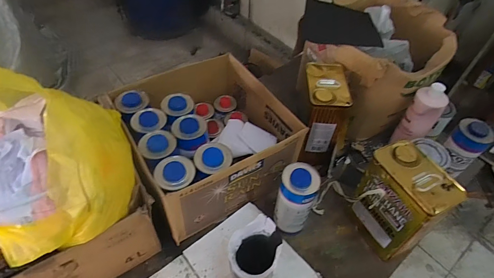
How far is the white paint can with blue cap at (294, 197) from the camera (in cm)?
72.0
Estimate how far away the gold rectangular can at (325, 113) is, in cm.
86.5
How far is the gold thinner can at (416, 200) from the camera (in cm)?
70.5
